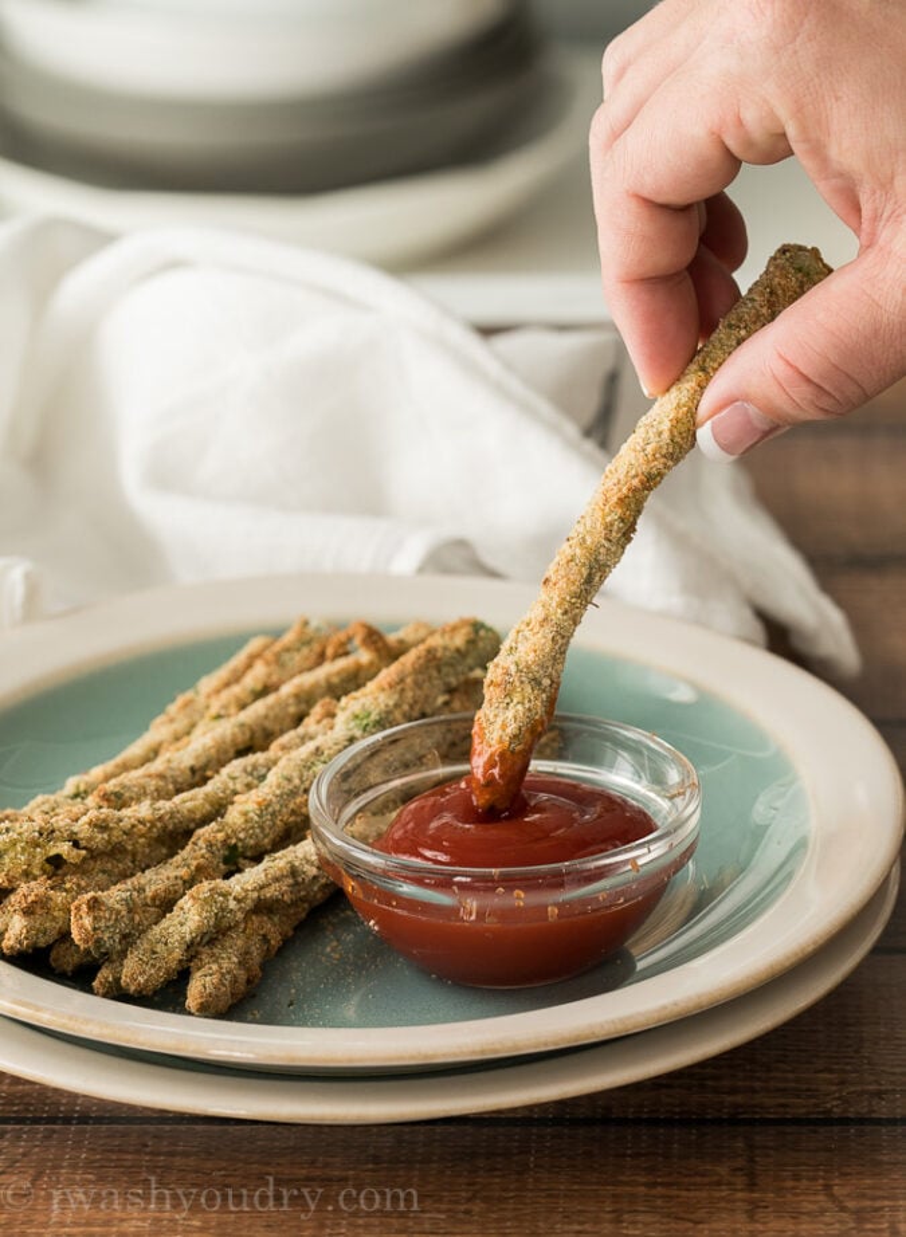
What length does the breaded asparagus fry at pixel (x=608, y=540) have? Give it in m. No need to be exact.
Approximately 0.13 metres

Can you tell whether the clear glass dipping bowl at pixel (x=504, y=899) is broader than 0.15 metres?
No

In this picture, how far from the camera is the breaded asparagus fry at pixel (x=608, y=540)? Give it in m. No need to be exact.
Approximately 0.51 metres

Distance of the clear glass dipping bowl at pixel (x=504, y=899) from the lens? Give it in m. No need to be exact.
Approximately 0.48 metres

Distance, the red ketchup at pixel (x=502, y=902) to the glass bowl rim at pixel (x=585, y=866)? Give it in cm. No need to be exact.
Approximately 2 centimetres

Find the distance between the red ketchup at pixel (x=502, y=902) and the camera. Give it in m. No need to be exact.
Approximately 0.48 metres

